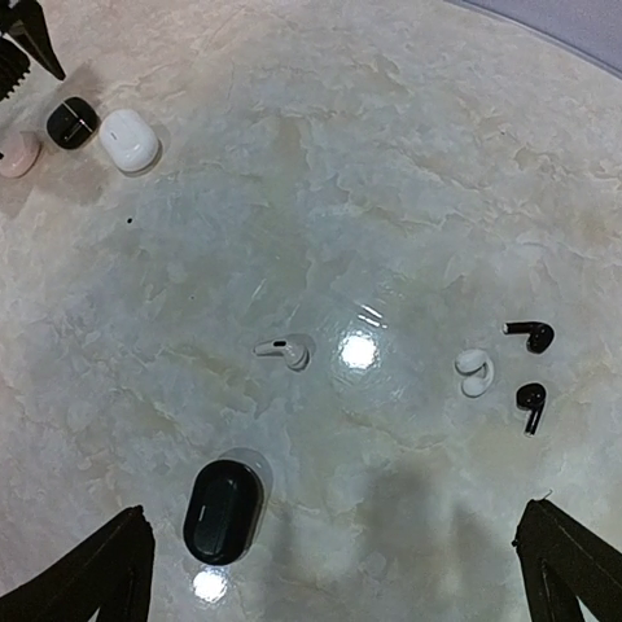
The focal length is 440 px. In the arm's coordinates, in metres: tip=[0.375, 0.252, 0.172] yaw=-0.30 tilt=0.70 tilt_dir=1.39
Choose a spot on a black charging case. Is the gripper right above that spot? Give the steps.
Black charging case: pixel (227, 498)
Going straight down, the gripper lands at: (362, 469)
Error right in the image ≈ -0.076 m
Error up in the image ≈ -0.016 m
Image right, in the arm's axes = (cos(yaw), sin(yaw)) = (cos(-0.30), sin(-0.30)) = (0.955, -0.296)
Image up, in the arm's axes = (-sin(yaw), cos(yaw)) = (0.296, 0.955)
Move = error right * image right + error up * image up = -0.076 * (0.955, -0.296) + (-0.016) * (0.296, 0.955) = (-0.077, 0.007) m
Goal = tip + move = (0.375, 0.252) + (-0.077, 0.007) = (0.298, 0.259) m
Length of the move = sqrt((-0.077)^2 + 0.007^2) = 0.077 m
Lined up (within 0.02 m)? 0.077 >= 0.02, so no
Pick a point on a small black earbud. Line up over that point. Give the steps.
Small black earbud: pixel (531, 395)
Going straight down, the gripper lands at: (362, 469)
Error right in the image ≈ 0.104 m
Error up in the image ≈ 0.037 m
Image right, in the arm's axes = (cos(yaw), sin(yaw)) = (cos(-0.30), sin(-0.30)) = (0.955, -0.296)
Image up, in the arm's axes = (-sin(yaw), cos(yaw)) = (0.296, 0.955)
Move = error right * image right + error up * image up = 0.104 * (0.955, -0.296) + 0.037 * (0.296, 0.955) = (0.110, 0.005) m
Goal = tip + move = (0.375, 0.252) + (0.110, 0.005) = (0.485, 0.257) m
Length of the move = sqrt(0.110^2 + 0.005^2) = 0.110 m
Lined up already (within 0.02 m)? 0.110 >= 0.02, so no
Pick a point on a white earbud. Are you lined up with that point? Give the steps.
White earbud: pixel (474, 363)
Going straight down, the gripper lands at: (362, 469)
Error right in the image ≈ 0.069 m
Error up in the image ≈ 0.059 m
Image right, in the arm's axes = (cos(yaw), sin(yaw)) = (cos(-0.30), sin(-0.30)) = (0.955, -0.296)
Image up, in the arm's axes = (-sin(yaw), cos(yaw)) = (0.296, 0.955)
Move = error right * image right + error up * image up = 0.069 * (0.955, -0.296) + 0.059 * (0.296, 0.955) = (0.083, 0.036) m
Goal = tip + move = (0.375, 0.252) + (0.083, 0.036) = (0.458, 0.288) m
Length of the move = sqrt(0.083^2 + 0.036^2) = 0.090 m
Lined up (within 0.02 m)? 0.090 >= 0.02, so no
